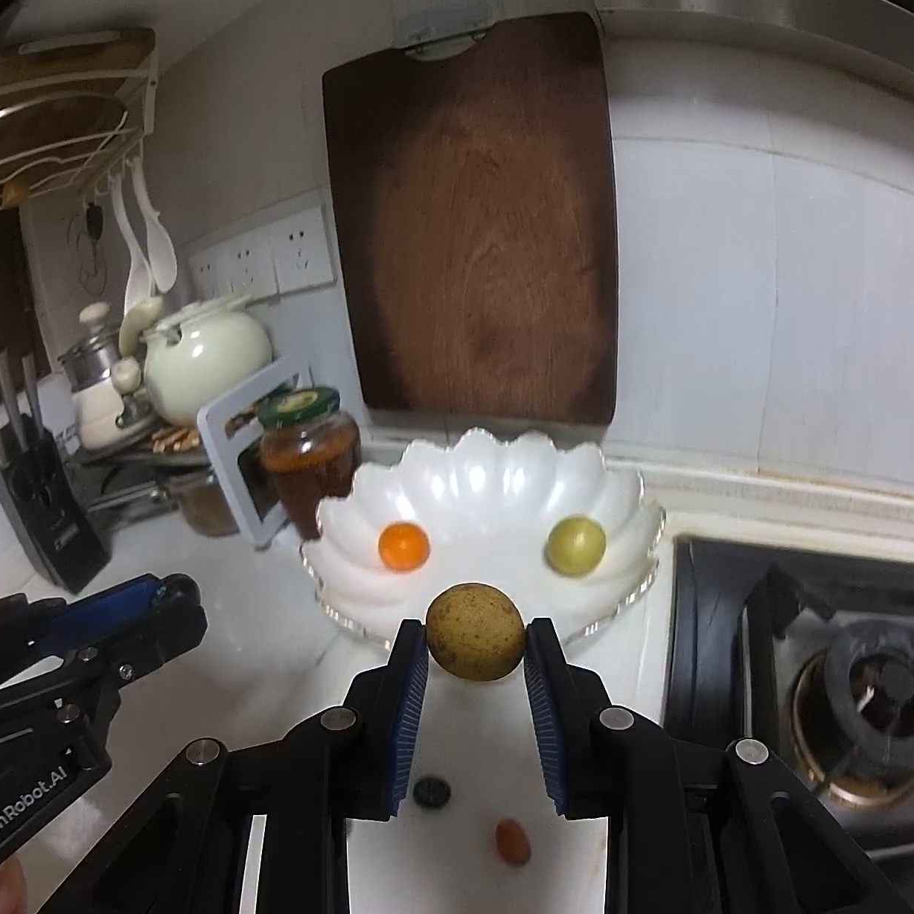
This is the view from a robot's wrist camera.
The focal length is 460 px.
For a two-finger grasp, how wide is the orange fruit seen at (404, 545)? about 5cm
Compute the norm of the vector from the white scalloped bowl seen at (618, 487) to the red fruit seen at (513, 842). about 30cm
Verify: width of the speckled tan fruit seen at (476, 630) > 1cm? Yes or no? yes
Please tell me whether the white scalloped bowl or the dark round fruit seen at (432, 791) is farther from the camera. the white scalloped bowl
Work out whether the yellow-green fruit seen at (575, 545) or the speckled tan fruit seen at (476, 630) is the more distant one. the yellow-green fruit
